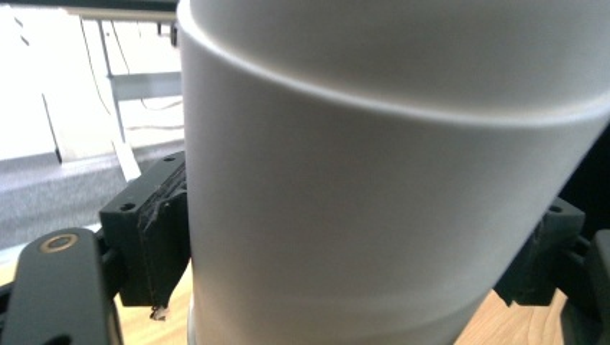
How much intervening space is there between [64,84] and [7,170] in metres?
1.033

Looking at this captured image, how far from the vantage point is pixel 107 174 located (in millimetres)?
1482

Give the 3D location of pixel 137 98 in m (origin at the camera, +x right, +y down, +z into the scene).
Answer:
(-0.866, -0.384, 1.607)

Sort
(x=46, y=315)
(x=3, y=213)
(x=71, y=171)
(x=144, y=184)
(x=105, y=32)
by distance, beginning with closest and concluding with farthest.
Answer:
(x=46, y=315), (x=144, y=184), (x=3, y=213), (x=105, y=32), (x=71, y=171)

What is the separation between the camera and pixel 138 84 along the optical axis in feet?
5.135

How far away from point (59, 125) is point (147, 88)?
0.601 metres

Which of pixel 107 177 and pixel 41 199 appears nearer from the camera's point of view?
pixel 41 199

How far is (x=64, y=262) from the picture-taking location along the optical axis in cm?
6.1

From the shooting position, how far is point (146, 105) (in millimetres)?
2118

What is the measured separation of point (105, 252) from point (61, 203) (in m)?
1.561

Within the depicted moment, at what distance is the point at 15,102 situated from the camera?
1.288 m

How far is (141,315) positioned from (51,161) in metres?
1.561

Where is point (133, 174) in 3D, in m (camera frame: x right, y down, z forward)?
(-0.799, 0.010, 1.446)

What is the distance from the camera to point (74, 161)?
151.6 cm

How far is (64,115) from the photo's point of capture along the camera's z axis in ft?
5.968

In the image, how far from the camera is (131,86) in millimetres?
1551

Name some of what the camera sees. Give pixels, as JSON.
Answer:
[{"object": "top cup", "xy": [374, 187]}]

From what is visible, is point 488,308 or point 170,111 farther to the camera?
point 170,111
